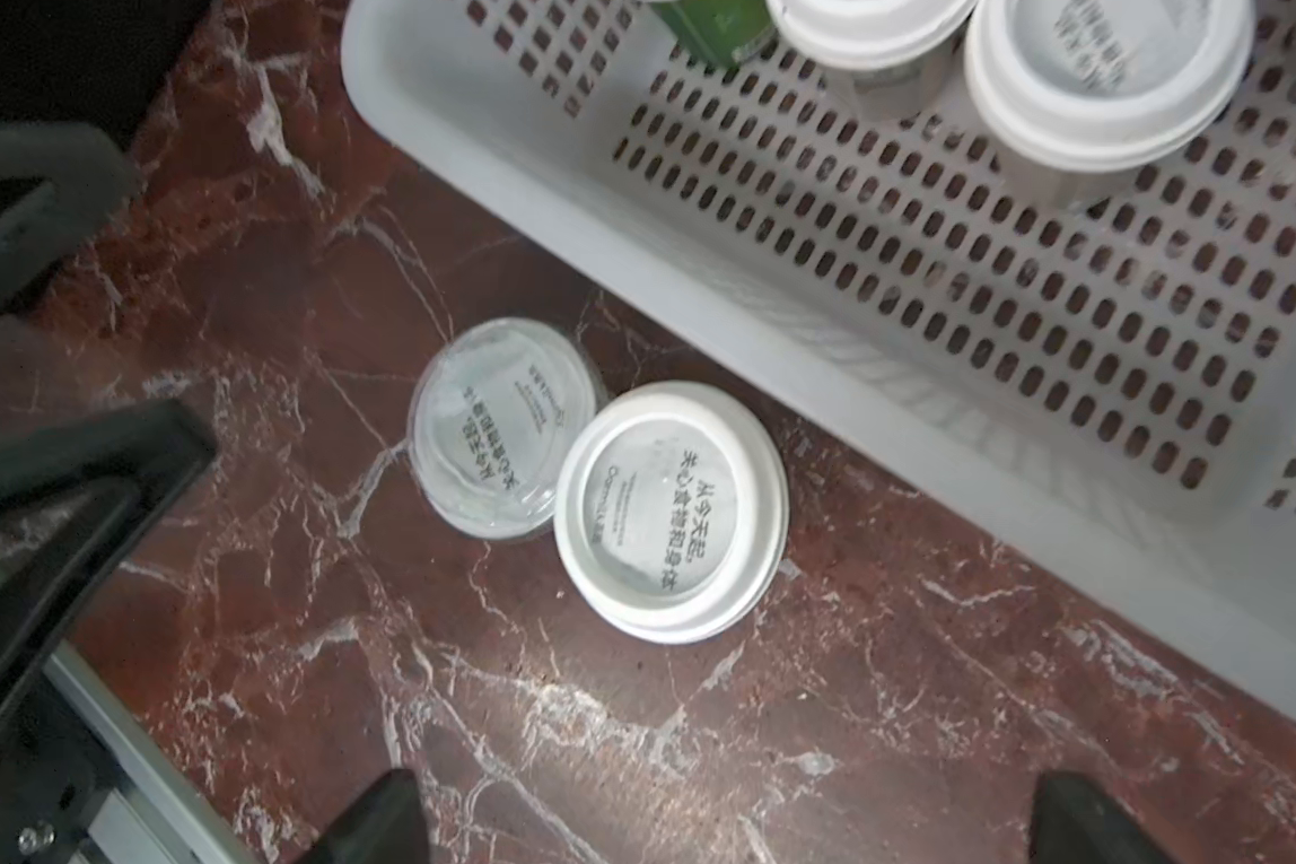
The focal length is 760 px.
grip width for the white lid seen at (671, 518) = 6.8 cm
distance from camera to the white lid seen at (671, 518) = 23.1 cm
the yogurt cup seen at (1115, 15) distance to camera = 21.3 cm
